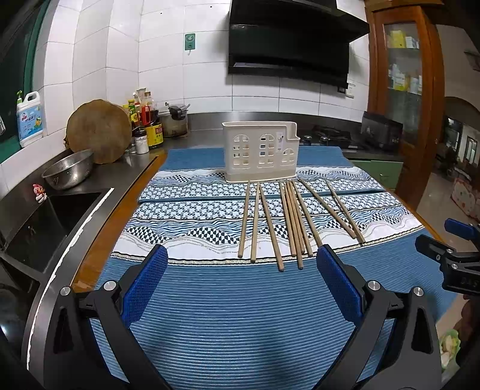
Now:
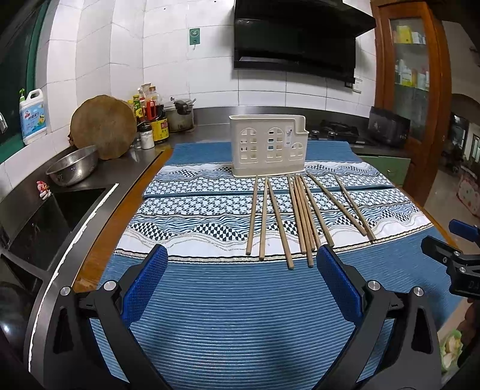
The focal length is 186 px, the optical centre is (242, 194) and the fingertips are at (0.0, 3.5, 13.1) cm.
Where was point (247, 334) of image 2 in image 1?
[240, 333]
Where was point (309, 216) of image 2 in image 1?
[299, 220]
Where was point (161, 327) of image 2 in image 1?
[158, 327]
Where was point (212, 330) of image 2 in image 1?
[206, 329]
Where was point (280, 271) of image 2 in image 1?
[272, 273]
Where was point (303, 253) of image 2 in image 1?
[293, 256]
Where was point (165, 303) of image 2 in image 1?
[161, 304]
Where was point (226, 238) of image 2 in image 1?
[219, 242]
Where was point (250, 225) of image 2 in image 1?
[242, 229]
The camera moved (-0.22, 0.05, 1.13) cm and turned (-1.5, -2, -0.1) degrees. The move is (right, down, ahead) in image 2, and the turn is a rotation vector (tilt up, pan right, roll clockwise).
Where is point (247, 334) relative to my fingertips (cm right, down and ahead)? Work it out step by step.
In image 1: (240, 333)
Lens distortion: too large to triangulate
Estimated depth ≈ 15.6 cm
Right of the camera ≈ 0.6 cm
Down from the camera ≈ 15.1 cm
From the fingertips = (right, down, depth) - fingertips = (0.6, 15.1, 15.6) - (0.0, 3.5, 13.1) = (0.6, 11.6, 2.5) cm
Between the fingers? no
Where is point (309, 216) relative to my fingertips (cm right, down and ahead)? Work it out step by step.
In image 1: (299, 220)
Lens distortion: small
Without the rotation = (299, 220) rotated by (1.5, 2, 0.1) degrees = (306, 215)
Parallax in x = 306 - 309 = -3 px, too small to triangulate
Estimated depth ≈ 31.6 cm
Right of the camera ≈ 12.0 cm
Down from the camera ≈ 4.0 cm
From the fingertips = (right, down, depth) - fingertips = (12.0, 4.0, 31.6) - (0.0, 3.5, 13.1) = (12.0, 0.5, 18.5) cm
Between the fingers? no
